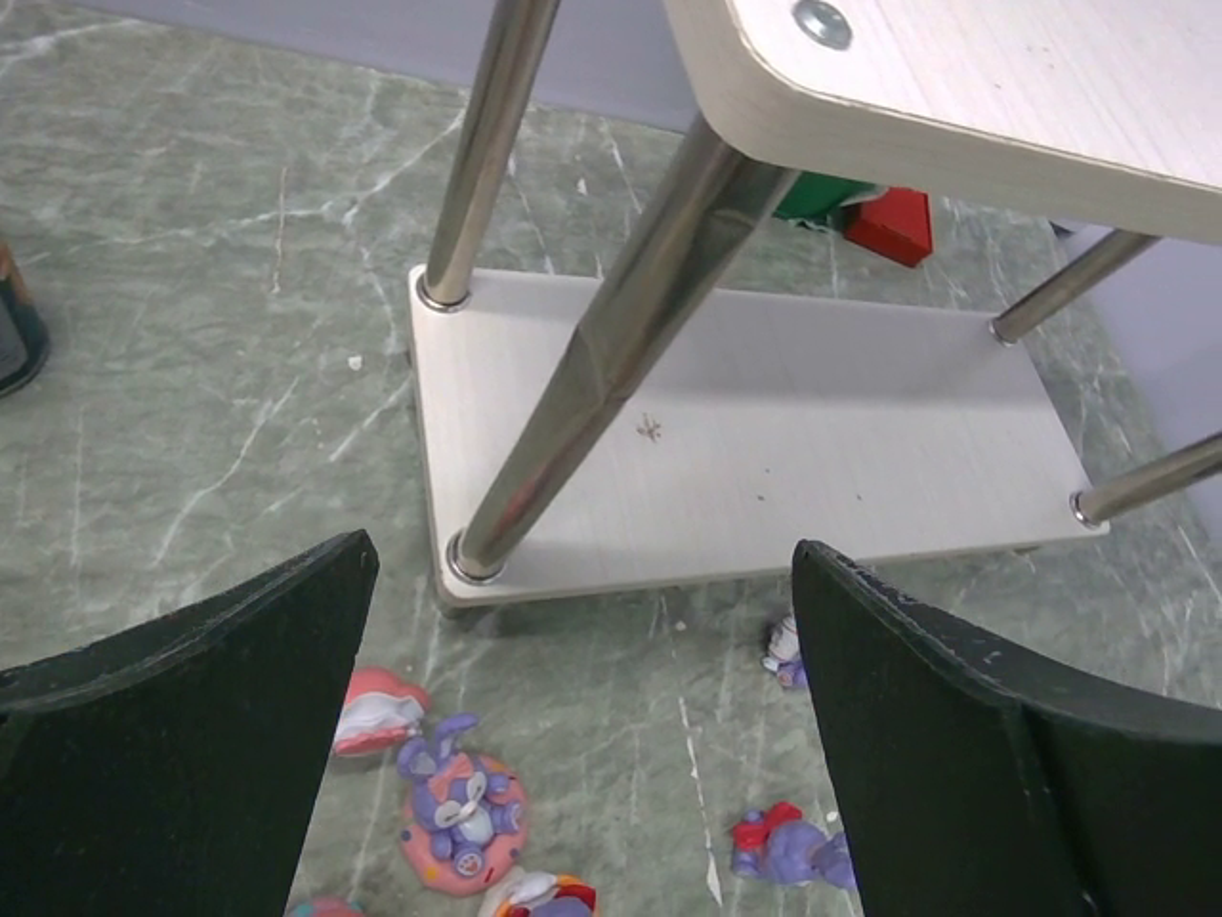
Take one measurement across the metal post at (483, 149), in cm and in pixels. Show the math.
Actual span ≈ 2.2 cm
Edge pixels: (460, 143), (507, 157)
Span in pixels = √((507 − 460)² + (157 − 143)²) = 49 px
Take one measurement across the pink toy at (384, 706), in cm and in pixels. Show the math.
Actual span ≈ 3.3 cm
Edge pixels: (372, 750), (394, 675)
Span in pixels = √((394 − 372)² + (750 − 675)²) = 78 px
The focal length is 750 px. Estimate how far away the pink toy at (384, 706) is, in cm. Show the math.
Depth = focal length × actual span / span in pixels = 750 × 3.3 / 78 = 31.7 cm
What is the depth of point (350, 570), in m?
0.14
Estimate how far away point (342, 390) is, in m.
0.45
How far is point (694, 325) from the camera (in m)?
0.49
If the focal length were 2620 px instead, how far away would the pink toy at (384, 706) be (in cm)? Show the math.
Depth = focal length × actual span / span in pixels = 2620 × 3.3 / 78 = 110.8 cm
